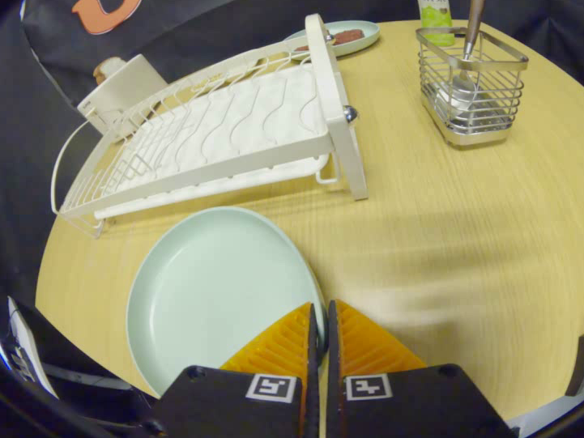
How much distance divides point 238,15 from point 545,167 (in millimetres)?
799

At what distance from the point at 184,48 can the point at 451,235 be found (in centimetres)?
88.5

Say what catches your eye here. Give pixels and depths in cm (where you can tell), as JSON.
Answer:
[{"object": "white container", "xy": [123, 94], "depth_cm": 41.9}, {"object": "wire basket", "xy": [471, 94]}, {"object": "wooden table", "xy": [488, 244], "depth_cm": 15.2}, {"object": "spoon", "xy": [473, 22]}, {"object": "pale green plate", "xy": [212, 292], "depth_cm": 21.1}, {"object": "empty white dish rack", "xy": [236, 122]}]

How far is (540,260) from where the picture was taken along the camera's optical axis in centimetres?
12.5

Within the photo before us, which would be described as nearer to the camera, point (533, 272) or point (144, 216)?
point (533, 272)

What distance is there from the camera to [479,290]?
139 millimetres

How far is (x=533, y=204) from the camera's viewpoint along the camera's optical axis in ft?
0.486

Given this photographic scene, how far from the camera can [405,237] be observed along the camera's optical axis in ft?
0.600

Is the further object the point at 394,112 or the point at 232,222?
the point at 394,112

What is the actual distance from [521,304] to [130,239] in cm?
42.6

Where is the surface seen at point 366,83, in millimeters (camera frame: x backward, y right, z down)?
(-311, 100, -219)

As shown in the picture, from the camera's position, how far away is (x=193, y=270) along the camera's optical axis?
0.229 m

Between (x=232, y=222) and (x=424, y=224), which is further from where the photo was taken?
(x=232, y=222)

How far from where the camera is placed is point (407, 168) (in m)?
0.215

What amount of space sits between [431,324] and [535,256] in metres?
0.102

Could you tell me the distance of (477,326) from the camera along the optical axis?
12.6 centimetres

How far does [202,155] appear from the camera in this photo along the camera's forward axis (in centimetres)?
33.1

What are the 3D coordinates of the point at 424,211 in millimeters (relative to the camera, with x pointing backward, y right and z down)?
(-188, 104, -5)
